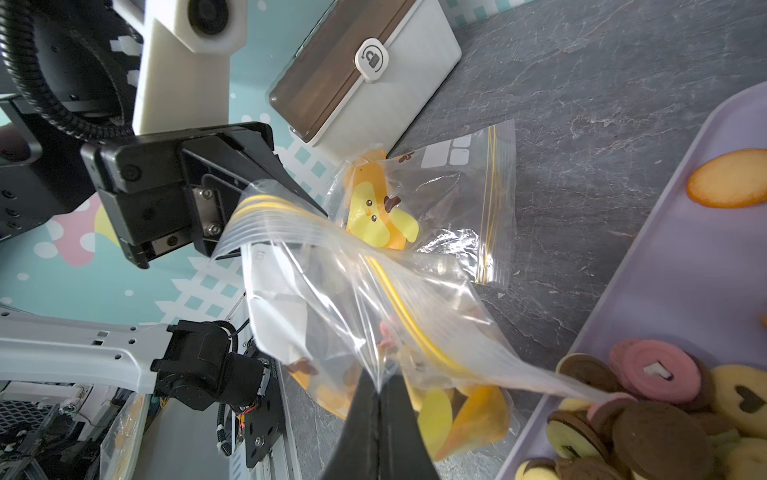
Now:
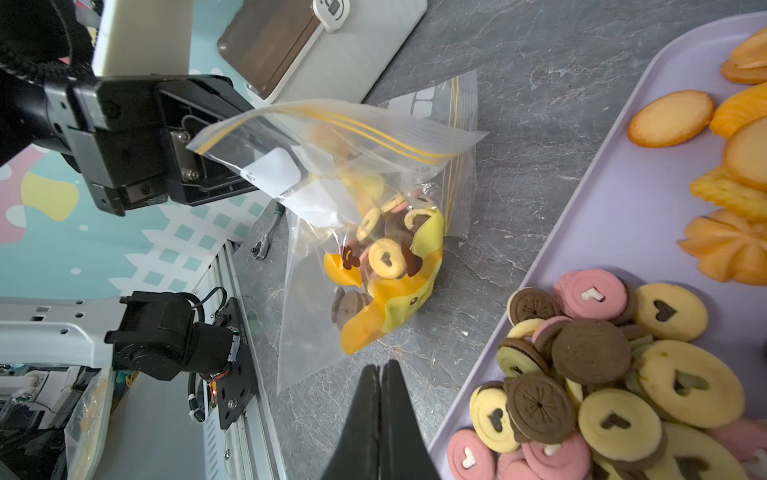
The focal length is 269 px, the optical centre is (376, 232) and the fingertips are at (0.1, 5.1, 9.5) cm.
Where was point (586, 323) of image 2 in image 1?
[653, 407]
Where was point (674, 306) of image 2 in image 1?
[761, 396]
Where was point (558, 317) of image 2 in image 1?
[617, 393]
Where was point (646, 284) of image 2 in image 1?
[723, 365]
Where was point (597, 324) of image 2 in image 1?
[667, 410]
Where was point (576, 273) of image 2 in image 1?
[635, 342]
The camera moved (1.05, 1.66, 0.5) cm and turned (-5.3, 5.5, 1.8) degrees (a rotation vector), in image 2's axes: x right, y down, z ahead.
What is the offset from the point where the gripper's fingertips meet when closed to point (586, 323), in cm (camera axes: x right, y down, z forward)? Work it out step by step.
Same point in image 1: (653, 407)
Lens distortion: small, but non-square pixels can throw off triangulation
Depth by eye ~ 14.4 cm
Right of the camera ~ 11.2 cm
Down from the camera ~ 4.6 cm
From the fingertips = (right, down, depth) - fingertips = (11.2, 4.6, 14.4) - (0.1, 5.1, 9.5) = (11.1, -0.5, 4.9) cm
Between the fingers? no
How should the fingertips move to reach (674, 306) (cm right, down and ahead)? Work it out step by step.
Same point in image 1: (761, 396)
Lens distortion: small, but non-square pixels can throw off triangulation
Depth by eye ~ 14.8 cm
Right of the camera ~ 16.4 cm
Down from the camera ~ 3.8 cm
From the fingertips = (right, down, depth) - fingertips = (16.4, 3.8, 14.8) - (0.1, 5.1, 9.5) = (16.3, -1.3, 5.3) cm
Between the fingers? no
